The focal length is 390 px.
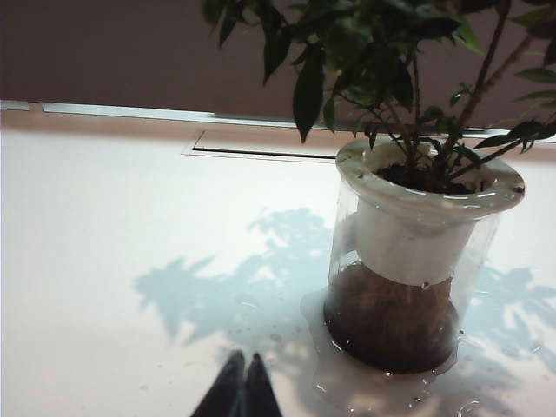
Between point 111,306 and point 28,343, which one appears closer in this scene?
point 28,343

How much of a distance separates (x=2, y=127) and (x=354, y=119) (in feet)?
1.982

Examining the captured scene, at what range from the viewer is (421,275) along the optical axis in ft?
0.819

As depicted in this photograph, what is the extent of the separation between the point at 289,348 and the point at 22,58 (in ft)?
2.250

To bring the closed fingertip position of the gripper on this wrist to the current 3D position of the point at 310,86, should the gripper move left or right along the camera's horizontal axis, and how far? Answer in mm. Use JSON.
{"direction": "right", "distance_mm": 21}

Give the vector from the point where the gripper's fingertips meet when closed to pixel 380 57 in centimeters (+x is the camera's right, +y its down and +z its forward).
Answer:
(5.0, -10.3, 7.4)

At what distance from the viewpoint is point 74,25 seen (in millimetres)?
636

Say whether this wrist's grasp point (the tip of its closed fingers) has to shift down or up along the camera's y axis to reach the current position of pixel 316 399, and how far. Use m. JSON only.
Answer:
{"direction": "down", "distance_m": 0.086}

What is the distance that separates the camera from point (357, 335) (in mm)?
282

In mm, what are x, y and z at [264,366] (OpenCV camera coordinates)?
(-15, 110, 278)

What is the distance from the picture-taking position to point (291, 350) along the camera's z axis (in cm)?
29.2

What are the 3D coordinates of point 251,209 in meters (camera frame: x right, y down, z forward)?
(-0.040, 0.000, 0.466)

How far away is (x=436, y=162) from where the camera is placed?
0.238 metres

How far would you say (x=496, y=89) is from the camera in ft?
2.182

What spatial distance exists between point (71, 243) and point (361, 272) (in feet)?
0.957

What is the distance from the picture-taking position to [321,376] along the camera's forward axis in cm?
27.3

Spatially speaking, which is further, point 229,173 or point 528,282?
point 229,173

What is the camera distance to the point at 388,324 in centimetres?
26.8

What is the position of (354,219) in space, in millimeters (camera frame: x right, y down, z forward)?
(46, 7, 262)

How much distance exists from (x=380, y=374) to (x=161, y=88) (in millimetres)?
594

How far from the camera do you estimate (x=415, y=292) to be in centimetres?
25.7

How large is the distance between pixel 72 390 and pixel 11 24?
64.3 centimetres

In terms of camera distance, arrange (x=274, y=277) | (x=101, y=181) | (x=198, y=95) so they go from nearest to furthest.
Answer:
1. (x=274, y=277)
2. (x=101, y=181)
3. (x=198, y=95)

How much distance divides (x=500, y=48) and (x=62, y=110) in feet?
2.491

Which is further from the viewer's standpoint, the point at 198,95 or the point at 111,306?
the point at 198,95

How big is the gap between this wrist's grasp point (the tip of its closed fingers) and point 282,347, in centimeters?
20.8

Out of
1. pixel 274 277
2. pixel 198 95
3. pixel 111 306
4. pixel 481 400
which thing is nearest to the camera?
pixel 481 400
